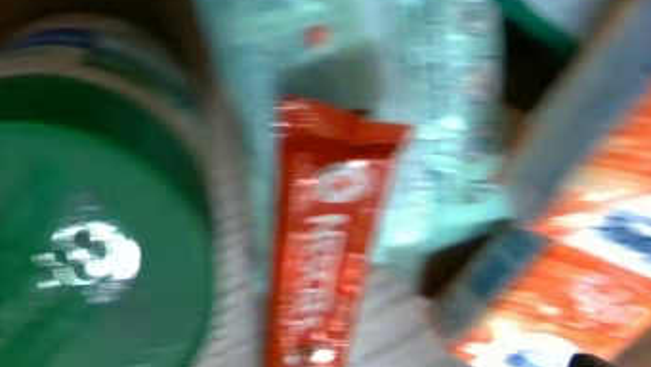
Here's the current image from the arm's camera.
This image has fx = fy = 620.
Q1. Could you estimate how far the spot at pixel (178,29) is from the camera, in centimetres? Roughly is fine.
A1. Looks like 17 centimetres.

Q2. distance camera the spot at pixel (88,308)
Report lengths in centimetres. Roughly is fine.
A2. Around 11 centimetres.

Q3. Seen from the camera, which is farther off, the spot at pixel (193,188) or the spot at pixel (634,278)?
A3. The spot at pixel (634,278) is farther.

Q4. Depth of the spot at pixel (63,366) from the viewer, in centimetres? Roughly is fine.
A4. Close to 11 centimetres.

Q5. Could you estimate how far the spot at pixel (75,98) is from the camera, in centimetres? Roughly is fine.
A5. I'd estimate 10 centimetres.

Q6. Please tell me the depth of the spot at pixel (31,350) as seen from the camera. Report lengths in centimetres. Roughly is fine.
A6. About 11 centimetres from the camera.

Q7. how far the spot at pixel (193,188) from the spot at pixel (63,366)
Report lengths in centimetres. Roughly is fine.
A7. About 4 centimetres.

